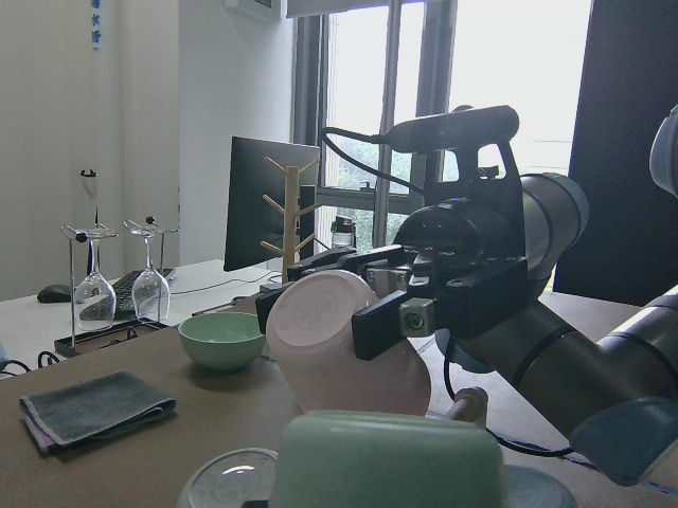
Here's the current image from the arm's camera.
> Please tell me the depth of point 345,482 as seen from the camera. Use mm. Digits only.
95
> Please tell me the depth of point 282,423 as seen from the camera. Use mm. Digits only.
581
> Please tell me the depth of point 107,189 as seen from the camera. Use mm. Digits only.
2513
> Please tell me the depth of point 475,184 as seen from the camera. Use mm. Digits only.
333
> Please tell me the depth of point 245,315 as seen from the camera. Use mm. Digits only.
792
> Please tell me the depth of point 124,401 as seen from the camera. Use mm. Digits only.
585
